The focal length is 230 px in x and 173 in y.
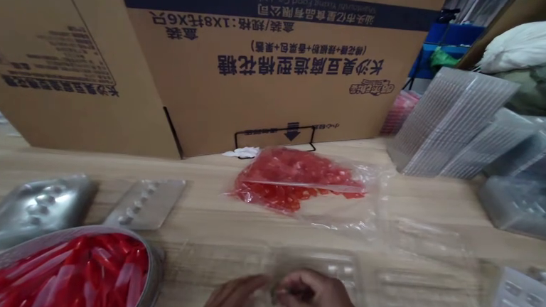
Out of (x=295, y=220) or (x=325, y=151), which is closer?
(x=295, y=220)

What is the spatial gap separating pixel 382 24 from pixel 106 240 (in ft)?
2.50

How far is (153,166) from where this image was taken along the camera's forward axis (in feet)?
2.08

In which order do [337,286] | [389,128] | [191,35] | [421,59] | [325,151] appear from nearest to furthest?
[337,286], [191,35], [325,151], [389,128], [421,59]

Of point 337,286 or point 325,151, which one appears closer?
point 337,286

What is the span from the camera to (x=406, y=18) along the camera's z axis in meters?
0.43

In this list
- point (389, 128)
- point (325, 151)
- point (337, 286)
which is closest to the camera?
point (337, 286)

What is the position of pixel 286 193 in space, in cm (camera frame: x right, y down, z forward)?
(3.5, 11.8, 52.5)

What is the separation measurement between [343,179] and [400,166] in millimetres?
210

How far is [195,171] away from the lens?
61.0 centimetres

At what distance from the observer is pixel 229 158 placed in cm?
65.6

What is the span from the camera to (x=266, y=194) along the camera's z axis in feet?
1.65

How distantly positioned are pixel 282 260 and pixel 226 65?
0.50m

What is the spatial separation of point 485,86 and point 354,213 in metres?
0.44

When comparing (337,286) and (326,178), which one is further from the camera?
(326,178)

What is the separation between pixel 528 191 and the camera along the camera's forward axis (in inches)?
19.68

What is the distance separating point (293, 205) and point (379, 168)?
26.8 centimetres

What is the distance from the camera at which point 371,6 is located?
1.322 ft

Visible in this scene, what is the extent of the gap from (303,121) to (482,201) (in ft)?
1.79

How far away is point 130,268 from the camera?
0.39 metres

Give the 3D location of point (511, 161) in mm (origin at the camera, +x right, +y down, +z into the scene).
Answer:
(614, 28, 515)

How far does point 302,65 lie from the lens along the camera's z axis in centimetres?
49.1

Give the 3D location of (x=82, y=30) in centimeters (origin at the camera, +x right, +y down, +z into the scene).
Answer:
(-30.9, -27.1, 38.7)
